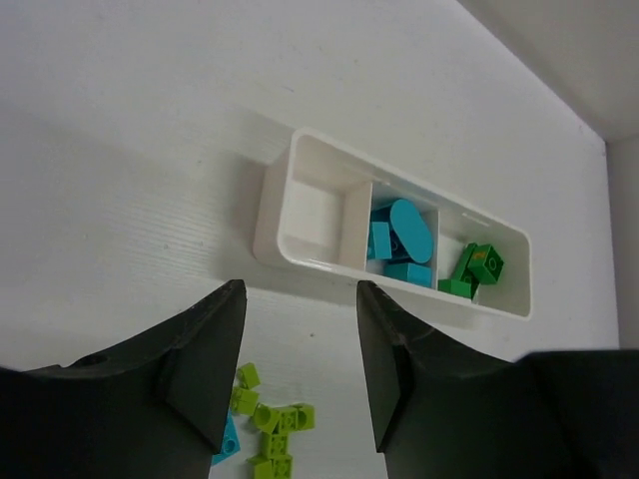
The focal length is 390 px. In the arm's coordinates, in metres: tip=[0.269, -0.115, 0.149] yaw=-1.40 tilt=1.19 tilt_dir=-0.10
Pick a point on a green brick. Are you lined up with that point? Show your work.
Green brick: pixel (274, 443)
Spot straight below the gripper: (194, 308)
Offset right in the image ~ 0.060 m
Offset up in the image ~ -0.094 m
Image right, in the arm's axes = (cos(yaw), sin(yaw)) = (cos(-1.40), sin(-1.40)) = (0.170, -0.985)
Image up, in the arm's axes = (-sin(yaw), cos(yaw)) = (0.985, 0.170)
Move = offset right * image right + offset up * image up = 0.060 * (0.170, -0.985) + (-0.094) * (0.985, 0.170) = (-0.082, -0.075) m
Target = tip + move = (0.269, -0.115) + (-0.082, -0.075) = (0.187, -0.190) m
Distance to move = sqrt((-0.082)**2 + (-0.075)**2) = 0.111 m
Lined up (within 0.02 m)? 0.111 >= 0.02, so no
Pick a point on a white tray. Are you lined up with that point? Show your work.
White tray: pixel (322, 185)
Spot straight below the gripper: (194, 308)
Offset right in the image ~ 0.101 m
Offset up in the image ~ 0.108 m
Image right, in the arm's axes = (cos(yaw), sin(yaw)) = (cos(-1.40), sin(-1.40)) = (0.170, -0.985)
Image up, in the arm's axes = (-sin(yaw), cos(yaw)) = (0.985, 0.170)
Move = offset right * image right + offset up * image up = 0.101 * (0.170, -0.985) + 0.108 * (0.985, 0.170) = (0.124, -0.081) m
Target = tip + move = (0.269, -0.115) + (0.124, -0.081) = (0.393, -0.196) m
Distance to move = sqrt(0.124**2 + (-0.081)**2) = 0.148 m
Lined up (within 0.02 m)? 0.148 >= 0.02, so no
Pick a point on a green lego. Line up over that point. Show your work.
Green lego: pixel (486, 263)
Spot straight below the gripper: (194, 308)
Offset right in the image ~ 0.300 m
Offset up in the image ~ 0.054 m
Image right, in the arm's axes = (cos(yaw), sin(yaw)) = (cos(-1.40), sin(-1.40)) = (0.170, -0.985)
Image up, in the arm's axes = (-sin(yaw), cos(yaw)) = (0.985, 0.170)
Move = offset right * image right + offset up * image up = 0.300 * (0.170, -0.985) + 0.054 * (0.985, 0.170) = (0.104, -0.286) m
Target = tip + move = (0.269, -0.115) + (0.104, -0.286) = (0.373, -0.401) m
Distance to move = sqrt(0.104**2 + (-0.286)**2) = 0.304 m
Lined up before moving (within 0.02 m)? 0.304 >= 0.02, so no
